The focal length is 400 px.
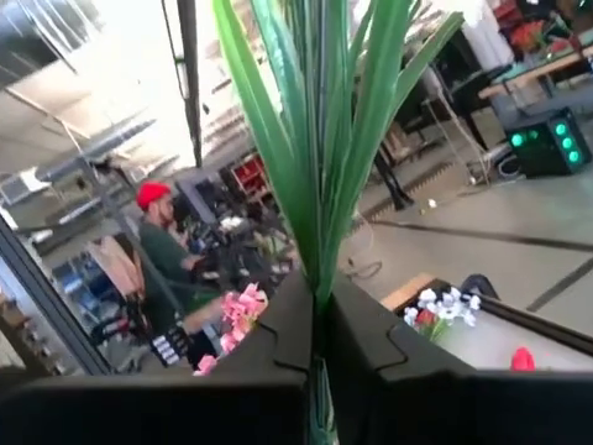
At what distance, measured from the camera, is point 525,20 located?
3337 millimetres

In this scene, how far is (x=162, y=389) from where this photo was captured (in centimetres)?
3.4

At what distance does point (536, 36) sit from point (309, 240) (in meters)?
3.990

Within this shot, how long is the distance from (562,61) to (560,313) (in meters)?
1.885

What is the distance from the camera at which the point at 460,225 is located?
341.4 cm

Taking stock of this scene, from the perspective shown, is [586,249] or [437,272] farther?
[437,272]

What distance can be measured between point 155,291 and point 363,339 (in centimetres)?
249.7

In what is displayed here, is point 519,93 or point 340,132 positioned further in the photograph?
point 519,93

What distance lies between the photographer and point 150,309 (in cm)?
233.6

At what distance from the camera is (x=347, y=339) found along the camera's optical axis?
75 mm

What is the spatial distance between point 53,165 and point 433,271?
4.512m

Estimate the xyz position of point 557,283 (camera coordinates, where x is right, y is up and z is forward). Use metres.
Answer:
(1.334, -0.313, 2.096)

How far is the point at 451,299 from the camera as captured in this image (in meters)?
0.860

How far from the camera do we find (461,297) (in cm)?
85.6

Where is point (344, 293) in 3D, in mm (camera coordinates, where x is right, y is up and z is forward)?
(10, -15, 87)

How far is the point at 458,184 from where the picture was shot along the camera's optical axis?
13.935ft

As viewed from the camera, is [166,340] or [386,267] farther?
[386,267]

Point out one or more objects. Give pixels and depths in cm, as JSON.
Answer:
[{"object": "green-stemmed white spray", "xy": [316, 148], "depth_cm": 9.2}]
